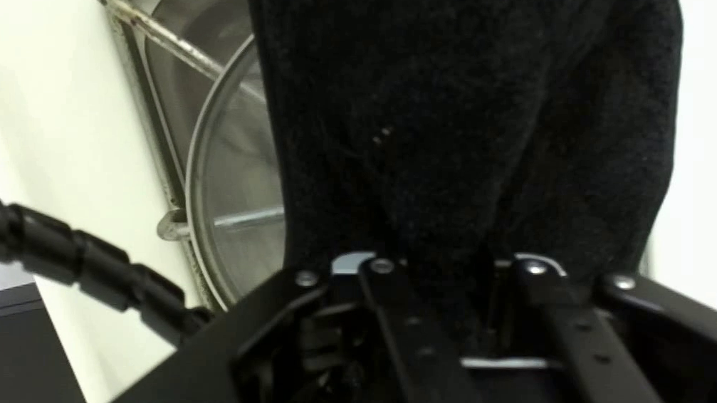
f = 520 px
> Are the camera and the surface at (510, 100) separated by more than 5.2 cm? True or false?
True
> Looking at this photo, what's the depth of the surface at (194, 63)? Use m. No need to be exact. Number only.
0.22
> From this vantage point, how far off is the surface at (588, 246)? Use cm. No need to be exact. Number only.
16
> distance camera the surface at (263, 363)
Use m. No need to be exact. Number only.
0.10
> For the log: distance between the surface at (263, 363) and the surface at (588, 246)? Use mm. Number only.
105
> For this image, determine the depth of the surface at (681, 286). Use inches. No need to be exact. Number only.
11
